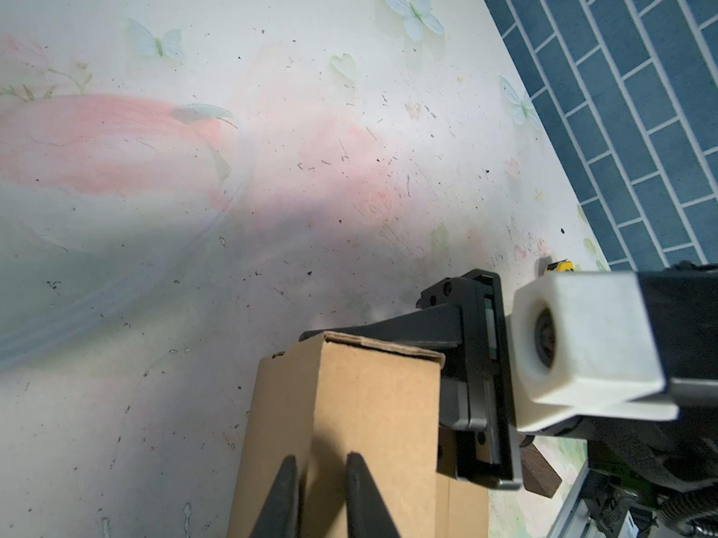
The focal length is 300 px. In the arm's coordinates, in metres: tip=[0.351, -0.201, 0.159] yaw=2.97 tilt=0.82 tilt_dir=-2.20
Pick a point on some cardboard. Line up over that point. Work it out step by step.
Cardboard: pixel (367, 419)
Where the gripper would land: (316, 468)
Gap right in the picture ≈ 0.019 m
Gap up in the picture ≈ 0.012 m
Picture right, in the arm's axes = (cos(yaw), sin(yaw)) = (cos(2.97), sin(2.97)) = (-0.985, 0.171)
Picture up, in the arm's axes = (-sin(yaw), cos(yaw)) = (-0.171, -0.985)
Move = gap right × picture right + gap up × picture up = 0.019 × (-0.985, 0.171) + 0.012 × (-0.171, -0.985) = (-0.021, -0.009) m
New position = tip + move = (0.351, -0.201) + (-0.021, -0.009) = (0.330, -0.210) m
Length of the move = √((-0.021)² + (-0.009)²) = 0.023 m
Lined up before moving (within 0.02 m)? 0.023 ≥ 0.02, so no
